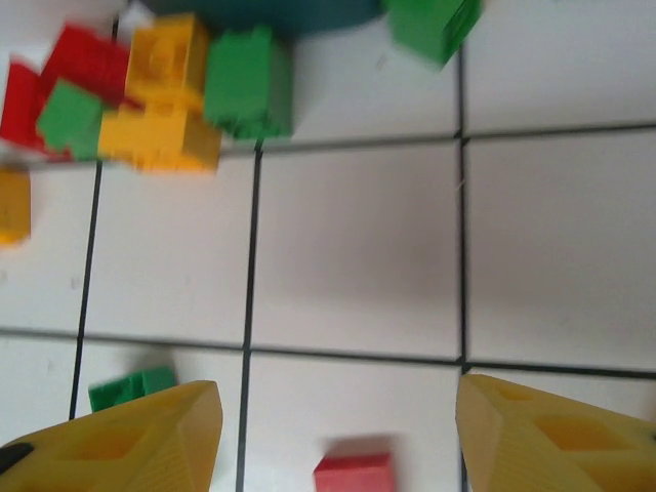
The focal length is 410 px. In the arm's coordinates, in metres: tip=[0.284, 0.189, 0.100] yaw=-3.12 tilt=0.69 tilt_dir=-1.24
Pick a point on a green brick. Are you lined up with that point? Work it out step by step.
Green brick: at (249, 81)
Spot straight below the gripper: (386, 365)
Gap right in the image ≈ -0.050 m
Gap up in the image ≈ 0.125 m
Image right, in the arm's axes = (cos(yaw), sin(yaw)) = (cos(-3.12), sin(-3.12)) = (-1.000, -0.022)
Image up, in the arm's axes = (-sin(yaw), cos(yaw)) = (0.022, -1.000)
Move = gap right × image right + gap up × image up = -0.050 × (-1.000, -0.022) + 0.125 × (0.022, -1.000) = (0.053, -0.124) m
New position = tip + move = (0.284, 0.189) + (0.053, -0.124) = (0.337, 0.065) m
Distance to move = √(0.053² + (-0.124)²) = 0.135 m
Lined up (within 0.02 m)? 0.135 ≥ 0.02, so no
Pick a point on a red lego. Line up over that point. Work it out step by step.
Red lego: at (354, 474)
Spot straight below the gripper: (386, 365)
Gap right in the image ≈ -0.014 m
Gap up in the image ≈ -0.041 m
Image right, in the arm's axes = (cos(yaw), sin(yaw)) = (cos(-3.12), sin(-3.12)) = (-1.000, -0.022)
Image up, in the arm's axes = (-sin(yaw), cos(yaw)) = (0.022, -1.000)
Move = gap right × image right + gap up × image up = -0.014 × (-1.000, -0.022) + (-0.041) × (0.022, -1.000) = (0.013, 0.041) m
New position = tip + move = (0.284, 0.189) + (0.013, 0.041) = (0.297, 0.230) m
Distance to move = √(0.013² + 0.041²) = 0.043 m
Lined up before moving (within 0.02 m)? 0.043 ≥ 0.02, so no
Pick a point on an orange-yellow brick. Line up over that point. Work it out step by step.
Orange-yellow brick: at (22, 209)
Spot straight below the gripper: (386, 365)
Gap right in the image ≈ -0.208 m
Gap up in the image ≈ 0.089 m
Image right, in the arm's axes = (cos(yaw), sin(yaw)) = (cos(-3.12), sin(-3.12)) = (-1.000, -0.022)
Image up, in the arm's axes = (-sin(yaw), cos(yaw)) = (0.022, -1.000)
Move = gap right × image right + gap up × image up = -0.208 × (-1.000, -0.022) + 0.089 × (0.022, -1.000) = (0.210, -0.084) m
New position = tip + move = (0.284, 0.189) + (0.210, -0.084) = (0.494, 0.105) m
Distance to move = √(0.210² + (-0.084)²) = 0.226 m
Lined up before moving (within 0.02 m)? 0.226 ≥ 0.02, so no
